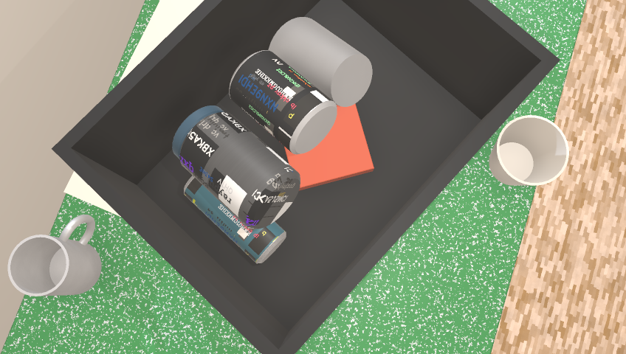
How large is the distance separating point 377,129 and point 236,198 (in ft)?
0.792

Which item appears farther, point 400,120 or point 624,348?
point 624,348

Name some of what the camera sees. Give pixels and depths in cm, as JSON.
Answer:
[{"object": "can", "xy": [283, 102], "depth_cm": 65.6}]

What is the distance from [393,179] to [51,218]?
3.296ft

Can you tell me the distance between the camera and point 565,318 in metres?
1.624

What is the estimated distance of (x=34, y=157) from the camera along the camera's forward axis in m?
1.298

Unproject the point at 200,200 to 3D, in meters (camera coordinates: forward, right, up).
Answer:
(0.741, -0.138, -0.028)

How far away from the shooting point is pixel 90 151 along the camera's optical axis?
0.617 m

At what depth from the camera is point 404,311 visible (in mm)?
766

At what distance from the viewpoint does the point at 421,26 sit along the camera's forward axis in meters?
0.723

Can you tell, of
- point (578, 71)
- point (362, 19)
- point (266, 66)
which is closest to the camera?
point (266, 66)

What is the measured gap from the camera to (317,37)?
0.708 metres

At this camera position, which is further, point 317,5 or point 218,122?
point 317,5

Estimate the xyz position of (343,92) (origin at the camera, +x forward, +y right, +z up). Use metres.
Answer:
(0.700, 0.035, 0.098)

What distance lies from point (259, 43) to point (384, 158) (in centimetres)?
22.0

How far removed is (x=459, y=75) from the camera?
0.751 metres

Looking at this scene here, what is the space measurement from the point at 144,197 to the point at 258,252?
0.155 metres

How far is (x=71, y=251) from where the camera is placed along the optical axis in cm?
69.3
